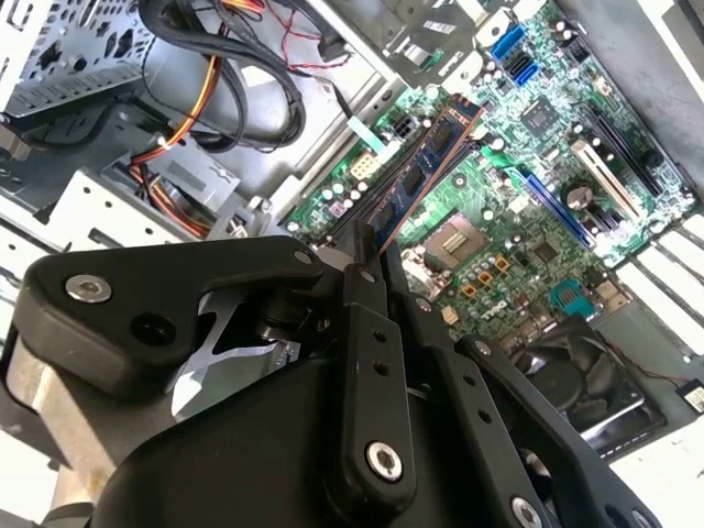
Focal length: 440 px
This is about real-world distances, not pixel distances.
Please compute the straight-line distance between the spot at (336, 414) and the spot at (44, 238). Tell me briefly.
About 7.8 in.

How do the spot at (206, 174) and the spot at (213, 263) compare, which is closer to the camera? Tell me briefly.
It looks like the spot at (213, 263) is nearer.

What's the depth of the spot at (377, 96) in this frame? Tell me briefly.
The depth is 12.5 in.

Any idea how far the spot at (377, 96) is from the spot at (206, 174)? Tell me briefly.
approx 5.3 in

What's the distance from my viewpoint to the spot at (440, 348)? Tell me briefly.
4.0 in from the camera.

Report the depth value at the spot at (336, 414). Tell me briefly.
The camera is 2.8 in from the spot at (336, 414).

